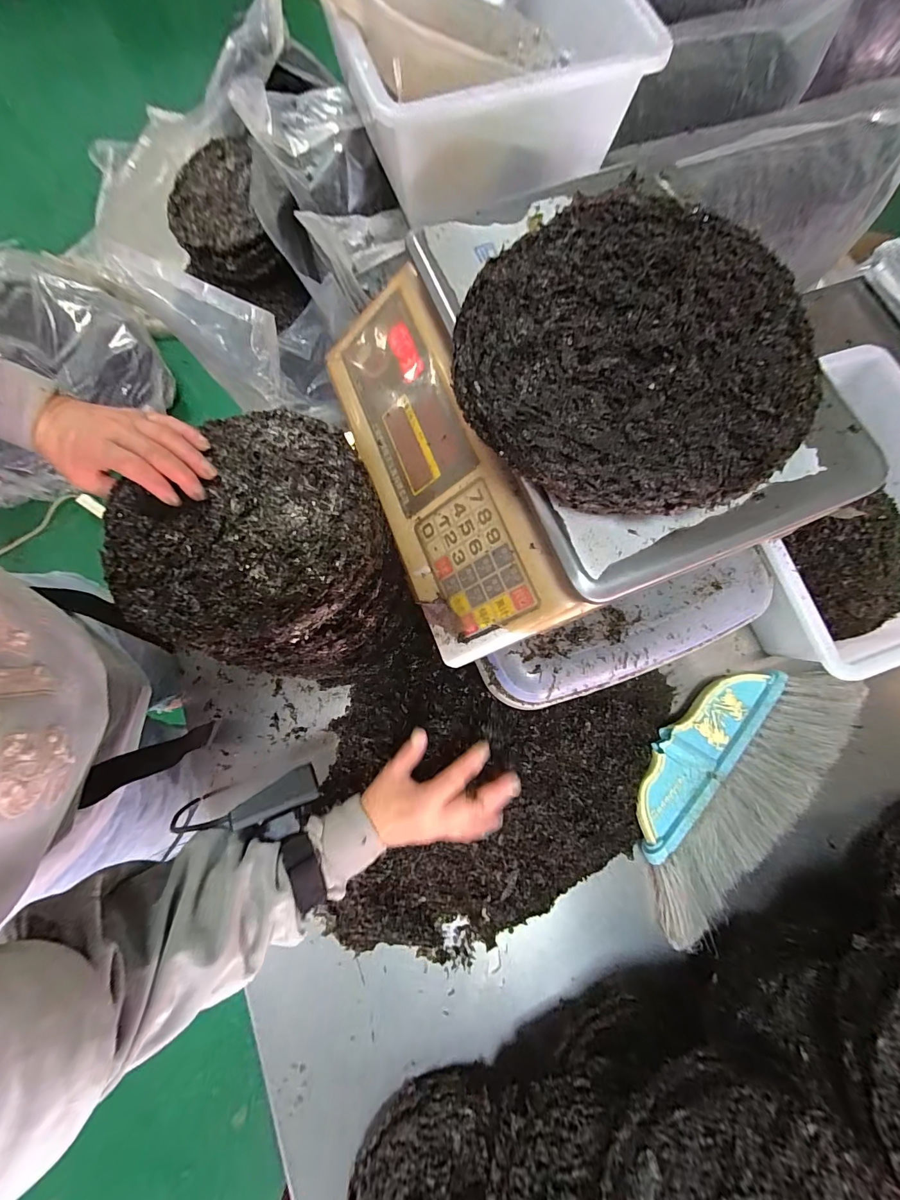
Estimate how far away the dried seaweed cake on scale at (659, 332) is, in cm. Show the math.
Endpoints: (452, 355), (817, 355)
Actual size ~ 22.9 cm
Apparent size = 817 - 452 = 365 px
Focal length ~ 400 px
Depth = focal length * actual size / apparent size = 400 * 22.9 / 365 = 25.1 cm
